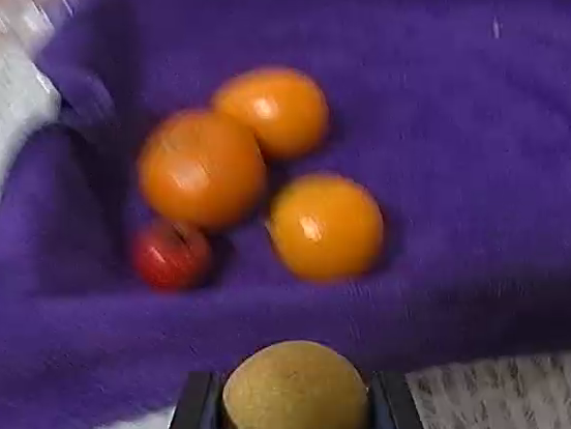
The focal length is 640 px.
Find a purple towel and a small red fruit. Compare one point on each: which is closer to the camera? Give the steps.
Purple towel: at (485, 81), depth ≈ 27.6 cm
Small red fruit: at (169, 254), depth ≈ 19.0 cm
Depths: 19.0 < 27.6
Closer: small red fruit
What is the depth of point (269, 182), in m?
0.231
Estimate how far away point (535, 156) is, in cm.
24.7
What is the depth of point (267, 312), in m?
0.166
